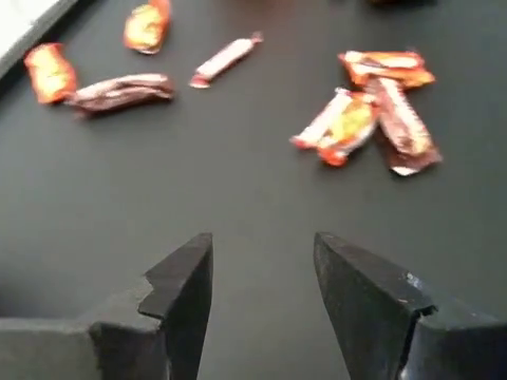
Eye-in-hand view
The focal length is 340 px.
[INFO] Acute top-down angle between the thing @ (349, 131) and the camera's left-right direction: 53 deg
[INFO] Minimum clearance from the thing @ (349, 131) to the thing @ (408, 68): 0.015 m
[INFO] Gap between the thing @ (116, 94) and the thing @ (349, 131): 0.147 m
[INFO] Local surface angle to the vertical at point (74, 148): 90 deg
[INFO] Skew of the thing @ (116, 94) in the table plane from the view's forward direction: 76 deg
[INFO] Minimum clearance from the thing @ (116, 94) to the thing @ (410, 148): 0.177 m
